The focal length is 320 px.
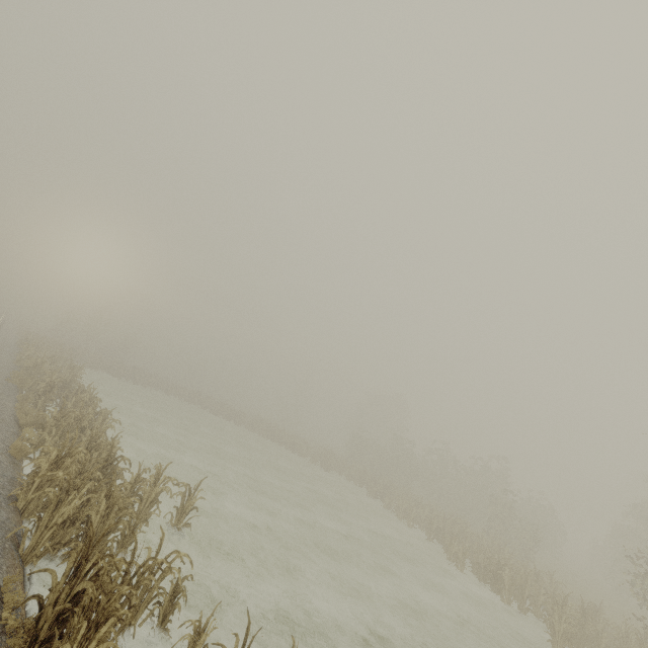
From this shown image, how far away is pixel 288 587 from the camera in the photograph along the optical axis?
29.7ft

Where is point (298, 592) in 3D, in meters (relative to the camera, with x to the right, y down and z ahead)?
(-0.72, 7.46, 8.99)

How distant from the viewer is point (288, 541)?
12297 millimetres

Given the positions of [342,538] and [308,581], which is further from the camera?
[342,538]

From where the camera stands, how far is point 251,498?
15867mm

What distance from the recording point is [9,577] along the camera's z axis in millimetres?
4660

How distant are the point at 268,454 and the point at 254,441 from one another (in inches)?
174

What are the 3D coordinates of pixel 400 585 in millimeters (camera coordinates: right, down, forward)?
(2894, 9908, 12266)

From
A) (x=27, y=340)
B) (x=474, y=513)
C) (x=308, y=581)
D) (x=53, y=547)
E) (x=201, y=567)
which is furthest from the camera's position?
(x=474, y=513)

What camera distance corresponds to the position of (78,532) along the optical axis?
5.91 m

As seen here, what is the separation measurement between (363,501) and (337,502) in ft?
16.0

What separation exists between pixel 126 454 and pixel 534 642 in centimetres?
1794

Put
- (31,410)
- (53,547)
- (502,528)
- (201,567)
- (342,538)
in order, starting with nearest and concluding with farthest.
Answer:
(53,547) < (201,567) < (31,410) < (342,538) < (502,528)

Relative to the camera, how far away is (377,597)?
1054 cm

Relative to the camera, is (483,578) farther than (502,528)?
No

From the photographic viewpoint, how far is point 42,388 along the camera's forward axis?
1438cm

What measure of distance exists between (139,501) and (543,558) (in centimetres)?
3459

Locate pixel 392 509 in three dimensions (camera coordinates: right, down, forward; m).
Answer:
(5.20, 14.15, 24.67)

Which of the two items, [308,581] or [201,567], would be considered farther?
[308,581]

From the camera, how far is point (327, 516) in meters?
18.2

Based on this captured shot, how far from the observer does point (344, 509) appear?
2156 centimetres
